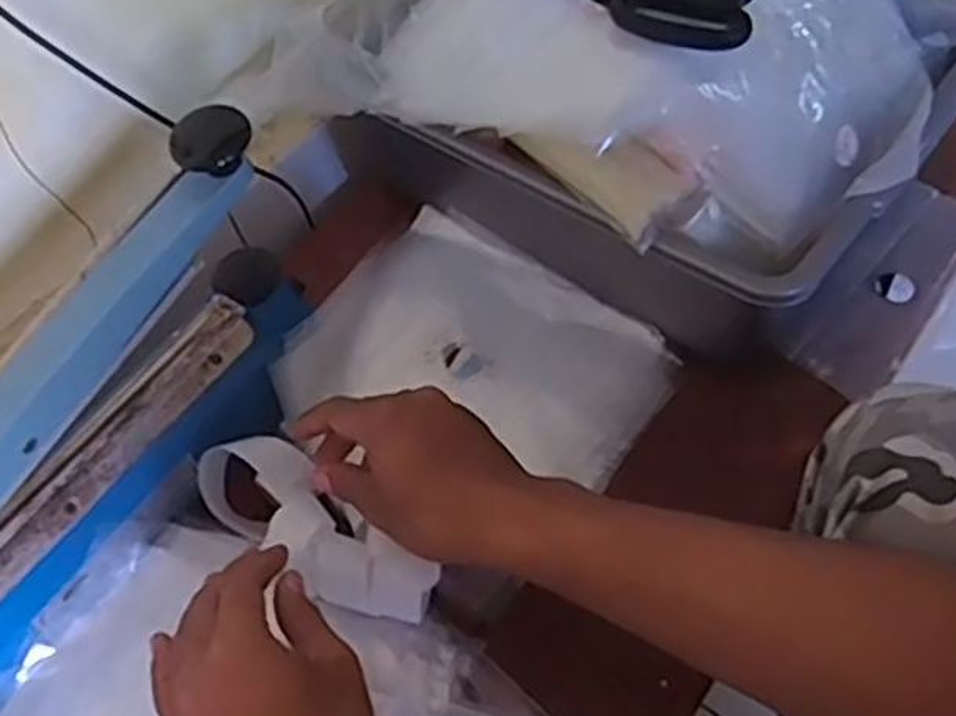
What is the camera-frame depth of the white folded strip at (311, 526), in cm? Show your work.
Edges: (209, 450), (421, 622)
Actual size parallel to the image plane: about 16.2 cm
Size in the image = sqrt((421 - 209)^2 + (622 - 450)^2) = 273 px
Focal length: about 940 px
Depth = focal length * actual size / size in the image = 940 * 16.2 / 273 = 55.8 cm
